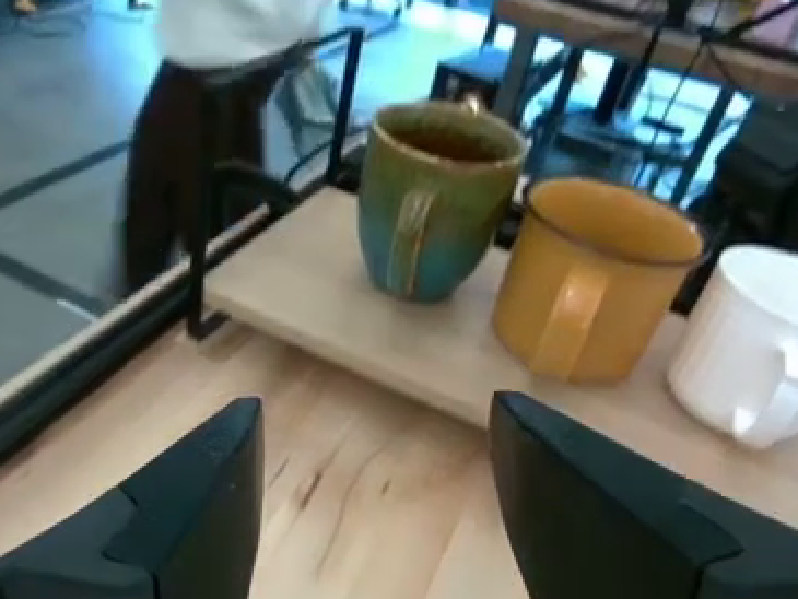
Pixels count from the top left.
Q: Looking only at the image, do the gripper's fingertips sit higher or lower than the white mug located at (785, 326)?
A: The gripper's fingertips are lower in the image.
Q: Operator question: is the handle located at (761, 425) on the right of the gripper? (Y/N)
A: Y
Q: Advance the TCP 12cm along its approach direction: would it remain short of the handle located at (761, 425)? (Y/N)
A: Y
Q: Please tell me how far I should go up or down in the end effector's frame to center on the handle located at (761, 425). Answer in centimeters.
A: Go 13.2cm down.
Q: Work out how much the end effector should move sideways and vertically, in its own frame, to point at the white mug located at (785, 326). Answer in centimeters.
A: Move 23.5cm to the right and 8.0cm down.
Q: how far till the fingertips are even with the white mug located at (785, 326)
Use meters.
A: Roughly 0.241m ahead of the tips.
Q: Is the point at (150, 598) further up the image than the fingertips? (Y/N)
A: N.
